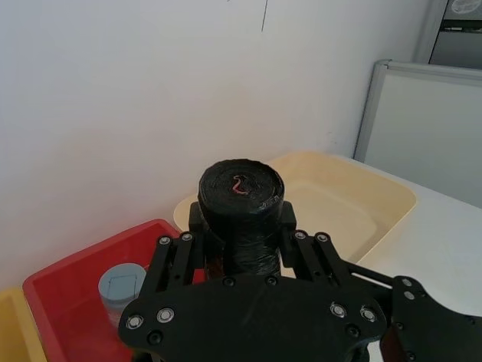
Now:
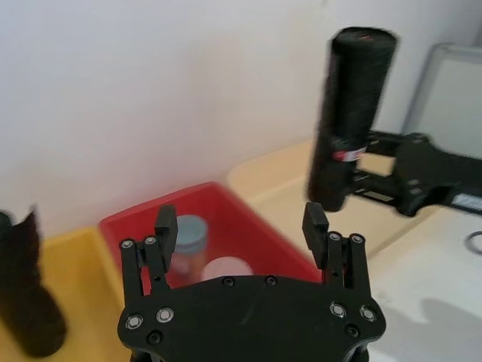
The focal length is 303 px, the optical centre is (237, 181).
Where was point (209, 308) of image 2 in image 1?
on the gripper
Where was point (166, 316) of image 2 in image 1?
on the gripper
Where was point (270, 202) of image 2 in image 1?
hidden
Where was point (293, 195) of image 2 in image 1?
hidden
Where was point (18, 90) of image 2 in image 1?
out of view
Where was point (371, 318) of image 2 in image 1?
on the gripper
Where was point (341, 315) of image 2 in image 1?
on the gripper
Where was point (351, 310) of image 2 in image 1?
on the gripper
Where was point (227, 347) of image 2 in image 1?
on the gripper
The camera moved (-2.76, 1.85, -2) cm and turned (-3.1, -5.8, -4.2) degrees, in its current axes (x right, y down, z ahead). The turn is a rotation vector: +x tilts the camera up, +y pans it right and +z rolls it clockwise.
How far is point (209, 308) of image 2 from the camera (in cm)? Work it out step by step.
Match in image 1: it moves with the camera, so can't triangulate
Depth by eye: about 10.2 cm
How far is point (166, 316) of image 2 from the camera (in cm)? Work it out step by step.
Match in image 1: it moves with the camera, so can't triangulate
Depth by eye: about 10.1 cm
